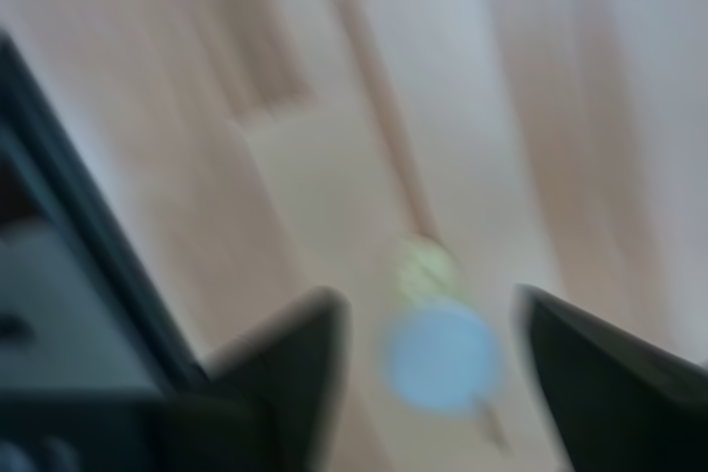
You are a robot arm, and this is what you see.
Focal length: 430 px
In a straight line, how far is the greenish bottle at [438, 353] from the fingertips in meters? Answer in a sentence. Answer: The gap from the gripper tips to the greenish bottle at [438, 353] is around 0.017 metres.
